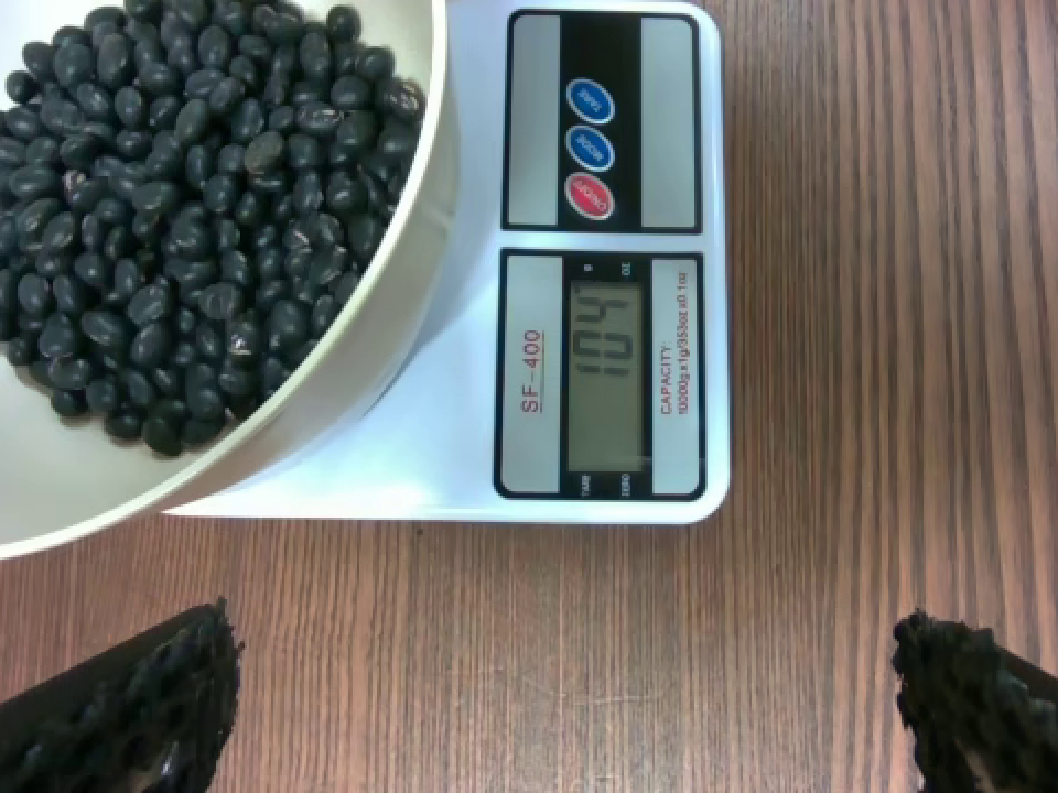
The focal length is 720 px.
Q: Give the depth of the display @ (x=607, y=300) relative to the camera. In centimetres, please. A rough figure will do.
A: 20 cm
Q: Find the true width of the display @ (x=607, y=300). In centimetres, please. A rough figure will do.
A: 2 cm
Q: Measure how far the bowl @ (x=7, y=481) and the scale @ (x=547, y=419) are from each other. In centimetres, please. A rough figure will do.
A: 12 cm
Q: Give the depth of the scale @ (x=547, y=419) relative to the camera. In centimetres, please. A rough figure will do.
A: 19 cm
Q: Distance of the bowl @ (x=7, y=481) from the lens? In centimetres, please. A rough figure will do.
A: 16 cm
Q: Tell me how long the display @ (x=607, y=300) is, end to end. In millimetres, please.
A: 52 mm
